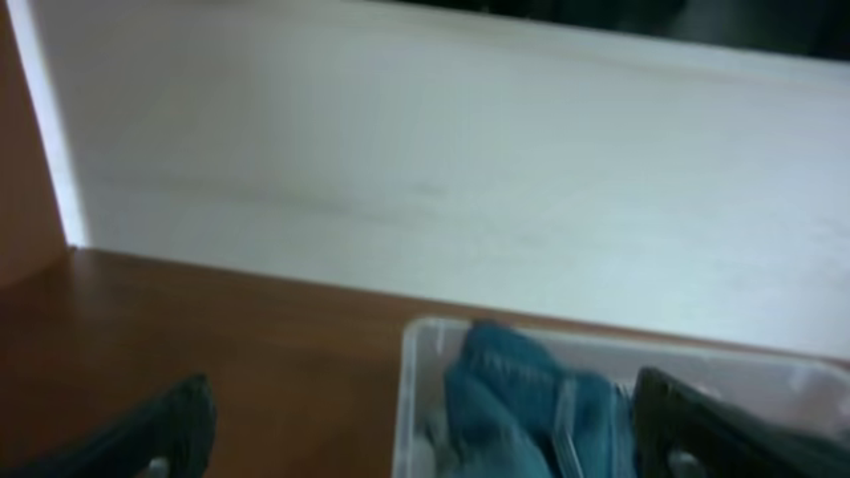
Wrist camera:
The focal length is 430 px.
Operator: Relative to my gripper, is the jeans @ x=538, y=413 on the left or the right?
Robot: right
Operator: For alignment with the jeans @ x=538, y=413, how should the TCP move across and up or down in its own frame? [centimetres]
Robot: 8.6 right, then 19.3 down
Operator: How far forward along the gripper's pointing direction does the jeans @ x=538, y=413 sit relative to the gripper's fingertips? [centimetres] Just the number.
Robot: 16.7
